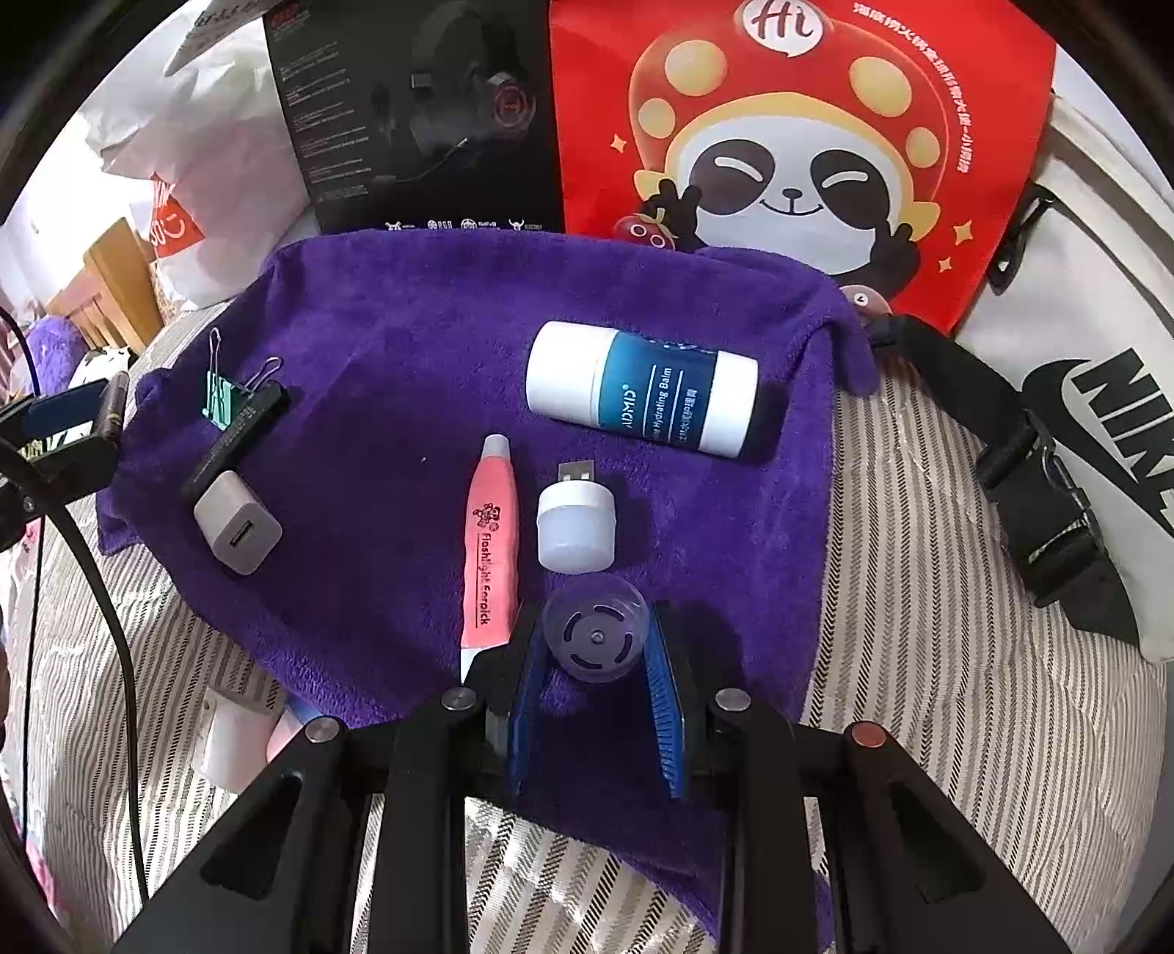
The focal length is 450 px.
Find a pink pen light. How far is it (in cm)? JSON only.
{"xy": [490, 540], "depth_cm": 13.1}
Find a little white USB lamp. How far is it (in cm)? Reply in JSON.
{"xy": [574, 523], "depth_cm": 12.4}
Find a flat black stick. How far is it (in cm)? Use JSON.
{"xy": [235, 441], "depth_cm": 16.1}
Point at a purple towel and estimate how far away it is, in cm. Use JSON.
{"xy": [412, 309], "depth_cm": 21.2}
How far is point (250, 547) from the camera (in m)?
0.13
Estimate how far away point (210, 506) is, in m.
0.12
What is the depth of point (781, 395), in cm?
15.6
